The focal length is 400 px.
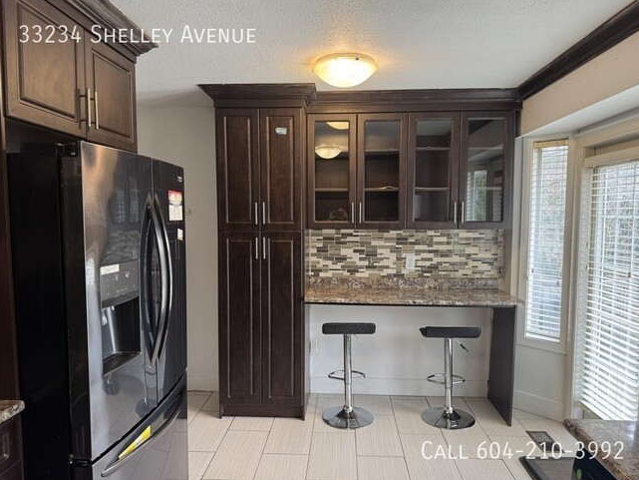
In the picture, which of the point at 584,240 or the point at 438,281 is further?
the point at 438,281

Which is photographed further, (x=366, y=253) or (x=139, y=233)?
(x=366, y=253)

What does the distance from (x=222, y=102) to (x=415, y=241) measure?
1804 millimetres

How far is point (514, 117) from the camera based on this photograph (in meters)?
2.91

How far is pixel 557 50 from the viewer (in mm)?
2146

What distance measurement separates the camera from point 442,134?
9.68ft

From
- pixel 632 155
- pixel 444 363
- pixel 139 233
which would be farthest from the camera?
pixel 444 363

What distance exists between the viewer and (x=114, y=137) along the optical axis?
6.10 feet

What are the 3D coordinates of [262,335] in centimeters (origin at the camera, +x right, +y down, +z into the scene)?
(-41, 69, 290)

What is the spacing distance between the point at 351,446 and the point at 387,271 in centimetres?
133

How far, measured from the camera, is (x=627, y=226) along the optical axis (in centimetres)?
236

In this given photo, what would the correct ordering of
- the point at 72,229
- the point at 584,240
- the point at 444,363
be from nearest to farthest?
the point at 72,229 → the point at 584,240 → the point at 444,363

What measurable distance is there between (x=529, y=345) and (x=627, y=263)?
3.14ft

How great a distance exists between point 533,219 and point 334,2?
2170 mm

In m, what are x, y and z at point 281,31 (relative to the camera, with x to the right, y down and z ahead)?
(-0.18, -0.98, 1.90)

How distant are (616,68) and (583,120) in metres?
0.59

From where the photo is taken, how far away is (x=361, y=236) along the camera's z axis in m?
3.28

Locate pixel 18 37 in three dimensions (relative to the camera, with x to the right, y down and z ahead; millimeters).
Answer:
(-983, -661, 1318)

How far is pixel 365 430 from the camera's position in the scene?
2.79 metres

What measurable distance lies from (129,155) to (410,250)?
2.32 meters

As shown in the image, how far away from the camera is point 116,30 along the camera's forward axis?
5.92 feet

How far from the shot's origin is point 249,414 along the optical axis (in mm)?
2972

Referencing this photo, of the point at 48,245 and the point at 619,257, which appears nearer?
the point at 48,245
